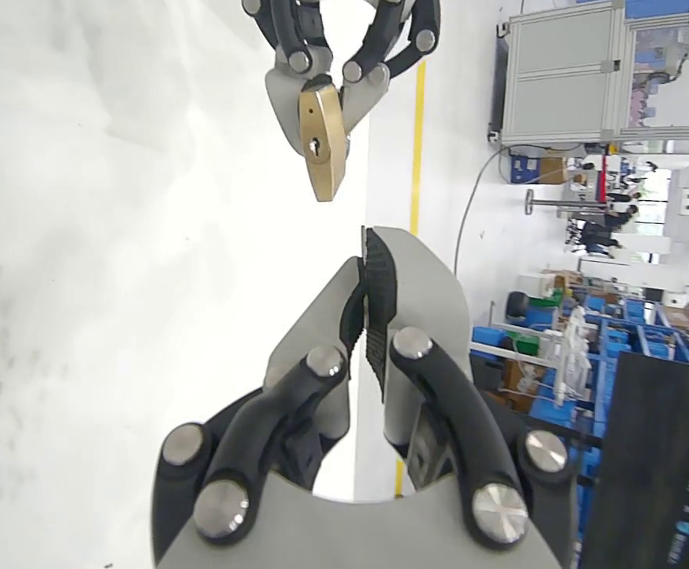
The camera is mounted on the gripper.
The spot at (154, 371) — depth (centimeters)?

I'd estimate 28.6 centimeters.

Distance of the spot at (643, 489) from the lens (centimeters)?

Roughly 182.2 centimeters from the viewpoint.

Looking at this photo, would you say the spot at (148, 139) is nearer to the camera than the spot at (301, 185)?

yes

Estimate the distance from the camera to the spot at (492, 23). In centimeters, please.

Approximately 270.0 centimeters.

